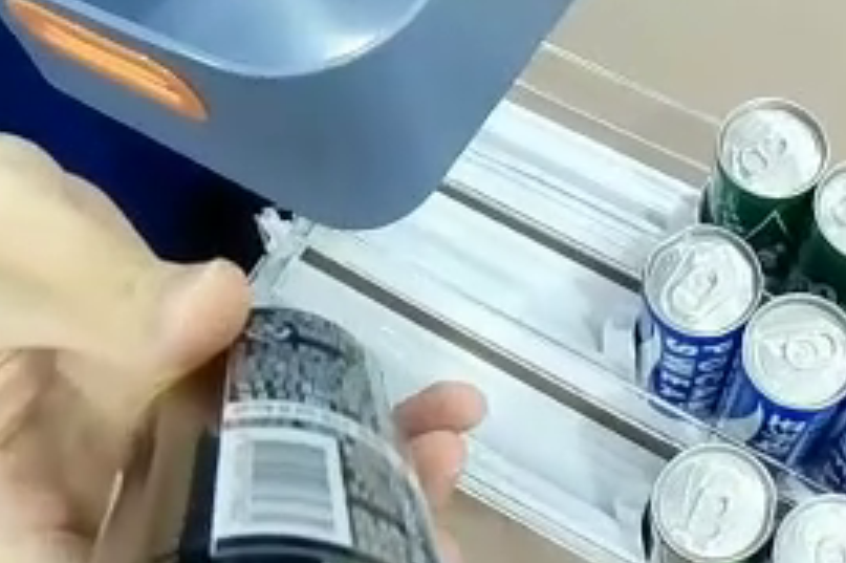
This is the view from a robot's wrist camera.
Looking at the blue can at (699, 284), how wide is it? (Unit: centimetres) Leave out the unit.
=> 4.4
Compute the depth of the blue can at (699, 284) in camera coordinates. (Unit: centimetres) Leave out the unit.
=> 47.6
